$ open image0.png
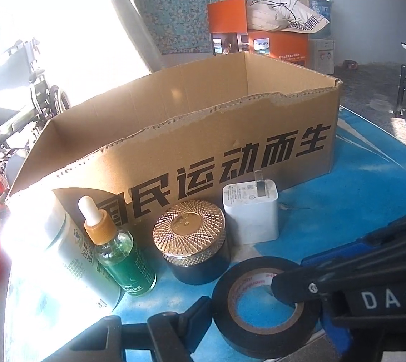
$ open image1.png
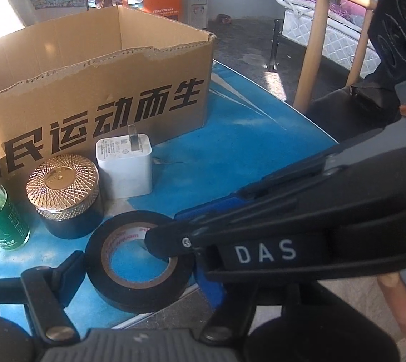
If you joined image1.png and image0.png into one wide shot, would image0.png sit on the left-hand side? yes
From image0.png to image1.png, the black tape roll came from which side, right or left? right
